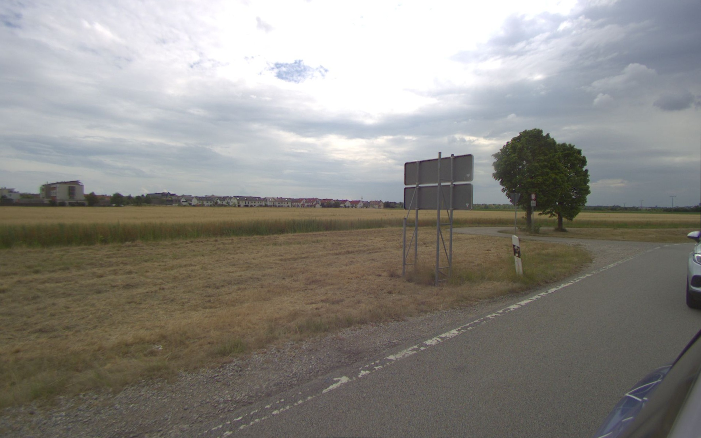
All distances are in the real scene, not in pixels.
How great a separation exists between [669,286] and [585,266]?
2.51 m

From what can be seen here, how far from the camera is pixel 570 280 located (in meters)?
7.95

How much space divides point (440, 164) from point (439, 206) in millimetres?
1003

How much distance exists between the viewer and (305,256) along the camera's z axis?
12.5 meters

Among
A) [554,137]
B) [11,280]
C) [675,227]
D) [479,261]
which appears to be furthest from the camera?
[675,227]

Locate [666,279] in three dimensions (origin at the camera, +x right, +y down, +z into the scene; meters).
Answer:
(7.34, 1.42, 8.30)

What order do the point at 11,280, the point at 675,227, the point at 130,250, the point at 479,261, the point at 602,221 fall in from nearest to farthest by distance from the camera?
the point at 11,280 → the point at 479,261 → the point at 130,250 → the point at 675,227 → the point at 602,221

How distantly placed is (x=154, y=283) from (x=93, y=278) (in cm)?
177

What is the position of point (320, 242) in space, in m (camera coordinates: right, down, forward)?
(-1.16, 1.21, 16.17)

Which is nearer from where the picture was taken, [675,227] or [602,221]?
[675,227]

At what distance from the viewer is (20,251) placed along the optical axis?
1209 cm

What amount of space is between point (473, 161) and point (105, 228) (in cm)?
1612

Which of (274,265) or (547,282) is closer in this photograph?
(547,282)

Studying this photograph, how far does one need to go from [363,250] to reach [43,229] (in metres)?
13.0

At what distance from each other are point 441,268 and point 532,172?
76.2 feet

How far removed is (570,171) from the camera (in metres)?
32.6

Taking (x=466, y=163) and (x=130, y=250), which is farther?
(x=130, y=250)

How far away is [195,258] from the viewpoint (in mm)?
11160

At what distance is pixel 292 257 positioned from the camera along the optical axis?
1224 centimetres

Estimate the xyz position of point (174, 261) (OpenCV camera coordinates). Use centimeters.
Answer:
(-512, 133, 1084)

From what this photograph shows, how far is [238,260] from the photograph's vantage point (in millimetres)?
11268

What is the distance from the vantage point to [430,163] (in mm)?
9235

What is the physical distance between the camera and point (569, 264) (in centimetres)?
984
